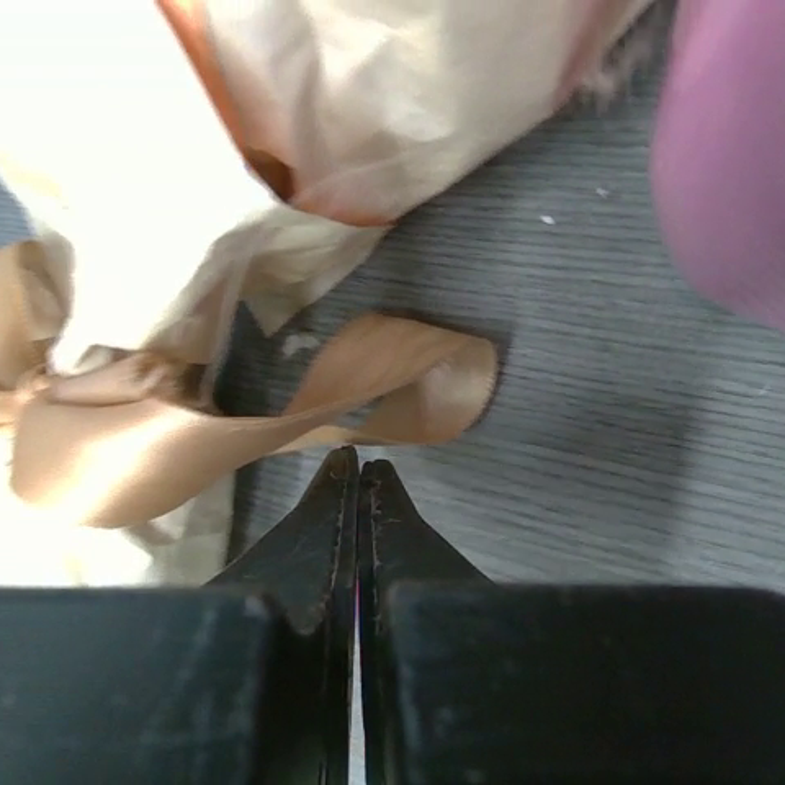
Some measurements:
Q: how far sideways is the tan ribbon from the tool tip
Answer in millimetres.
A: 33mm to the left
